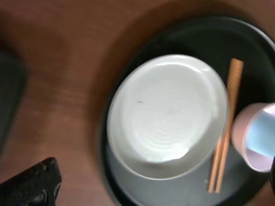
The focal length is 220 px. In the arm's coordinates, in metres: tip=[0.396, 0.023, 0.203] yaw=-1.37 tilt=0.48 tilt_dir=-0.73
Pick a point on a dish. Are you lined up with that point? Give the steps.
Dish: at (166, 115)
Where the gripper would land: (104, 89)
Offset right in the image ≈ 0.089 m
Offset up in the image ≈ -0.044 m
Image right, in the arm's axes = (cos(yaw), sin(yaw)) = (cos(-1.37), sin(-1.37)) = (0.199, -0.980)
Image up, in the arm's axes = (-sin(yaw), cos(yaw)) = (0.980, 0.199)
Move = offset right × image right + offset up × image up = 0.089 × (0.199, -0.980) + (-0.044) × (0.980, 0.199) = (-0.025, -0.096) m
Target = tip + move = (0.396, 0.023) + (-0.025, -0.096) = (0.371, -0.073) m
Distance to move = √((-0.025)² + (-0.096)²) = 0.099 m
Lined up (within 0.02 m)? 0.099 ≥ 0.02, so no
